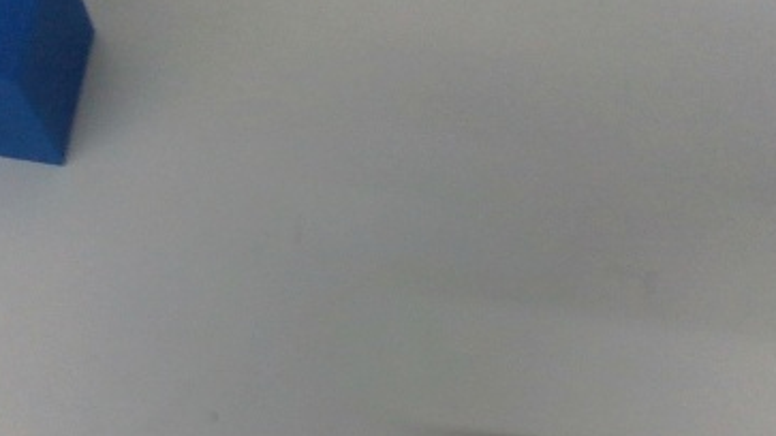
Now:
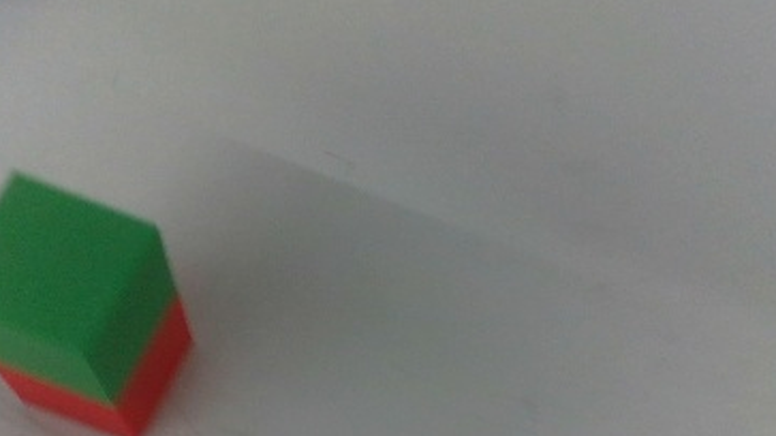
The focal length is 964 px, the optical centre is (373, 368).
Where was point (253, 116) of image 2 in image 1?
[480, 218]
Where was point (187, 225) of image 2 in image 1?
[456, 414]
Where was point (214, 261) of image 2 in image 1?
out of view
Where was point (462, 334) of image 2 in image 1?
out of view
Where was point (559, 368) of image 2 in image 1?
out of view
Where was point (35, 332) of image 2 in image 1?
out of view
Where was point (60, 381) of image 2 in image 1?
out of view
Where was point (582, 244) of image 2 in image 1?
out of view
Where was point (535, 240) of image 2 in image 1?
out of view
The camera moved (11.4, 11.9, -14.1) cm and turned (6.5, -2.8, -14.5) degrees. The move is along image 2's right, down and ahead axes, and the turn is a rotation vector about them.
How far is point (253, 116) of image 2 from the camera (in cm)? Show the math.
In image 1: (480, 218)
Lens distortion: small
Corrected for the turn = (480, 218) rotated by (-6.5, 2.8, 14.5) degrees = (547, 364)
Disparity in x = 547 − 253 = 294 px
Pixels from centre = 547 − 373 = 174 px
Depth = (focal length × move right − pixels from centre × move ahead) ÷ disparity = (964 × 11.4 − 174 × (-14.1)) ÷ 294 = (10989.6 − (-2453.4)) ÷ 294 = 13443 ÷ 294 = 45.7 cm
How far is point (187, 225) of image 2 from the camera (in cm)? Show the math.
In image 1: (456, 414)
Lens distortion: small
Corrected for the turn = (456, 414) rotated by (-6.5, 2.8, 14.5) degrees = (476, 550)
Disparity in y = 550 − 225 = 325 px
Pixels from centre = 550 − 368 = 182 px
Depth = (focal length × move down − pixels from centre × move ahead) ÷ disparity = (964 × 11.9 − 182 × (-14.1)) ÷ 325 = (11471.6 − (-2566.2)) ÷ 325 = 14037.8 ÷ 325 = 43.2 cm
